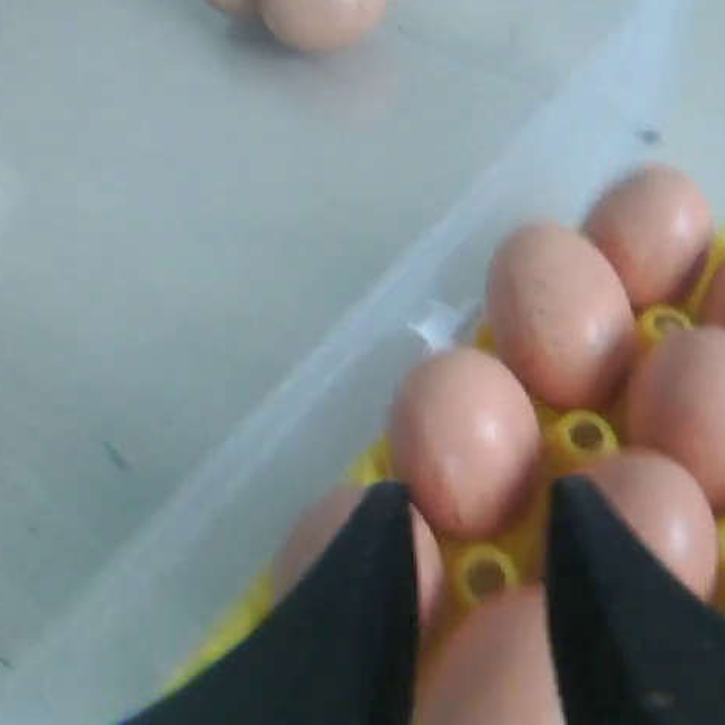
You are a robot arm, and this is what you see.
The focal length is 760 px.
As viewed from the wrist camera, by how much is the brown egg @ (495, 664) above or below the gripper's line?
Down 0.044 meters

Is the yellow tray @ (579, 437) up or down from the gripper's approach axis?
Down

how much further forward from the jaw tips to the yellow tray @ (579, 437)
Around 0.086 meters

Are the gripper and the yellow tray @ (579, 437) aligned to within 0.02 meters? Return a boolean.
False

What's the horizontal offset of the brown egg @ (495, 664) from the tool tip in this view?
Right 0.004 meters

